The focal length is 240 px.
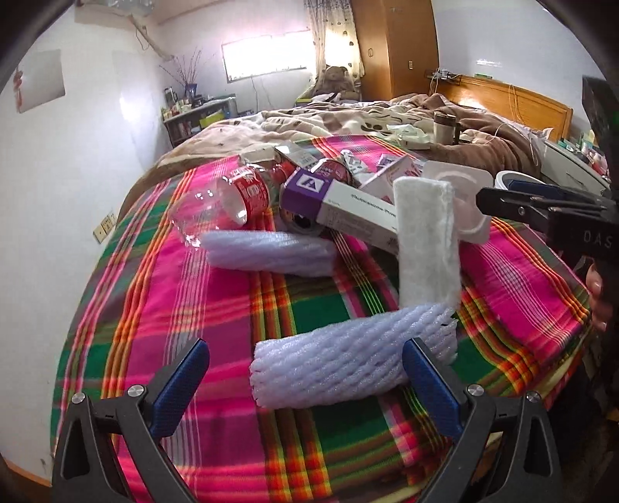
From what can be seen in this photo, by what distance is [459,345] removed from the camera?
12.7 centimetres

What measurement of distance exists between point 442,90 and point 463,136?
122.3cm

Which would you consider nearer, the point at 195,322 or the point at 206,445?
the point at 206,445

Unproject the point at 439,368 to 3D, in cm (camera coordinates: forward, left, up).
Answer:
(7.8, -5.2, -3.8)

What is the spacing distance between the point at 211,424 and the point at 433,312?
0.468ft

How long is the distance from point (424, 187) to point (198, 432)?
218 mm

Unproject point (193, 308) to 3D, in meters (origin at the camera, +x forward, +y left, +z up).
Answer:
(0.180, 0.095, -0.030)

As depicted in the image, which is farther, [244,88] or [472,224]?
[244,88]

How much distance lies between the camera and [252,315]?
16.8cm

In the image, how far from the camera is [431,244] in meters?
0.139

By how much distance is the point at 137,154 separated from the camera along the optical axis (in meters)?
1.348

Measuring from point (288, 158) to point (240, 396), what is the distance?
280 millimetres

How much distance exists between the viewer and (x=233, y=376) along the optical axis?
13.4 cm

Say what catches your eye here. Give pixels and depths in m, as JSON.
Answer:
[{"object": "plaid blanket", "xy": [128, 310], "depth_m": 0.185}, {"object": "red label", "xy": [254, 189], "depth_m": 0.232}, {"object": "white folded cloth", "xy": [426, 244], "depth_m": 0.140}, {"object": "purple-and-white box", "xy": [341, 205], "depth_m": 0.164}]

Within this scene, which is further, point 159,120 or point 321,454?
point 159,120

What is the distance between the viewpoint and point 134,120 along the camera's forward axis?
1236mm

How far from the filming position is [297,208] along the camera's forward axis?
0.173 meters

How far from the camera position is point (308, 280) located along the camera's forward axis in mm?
187
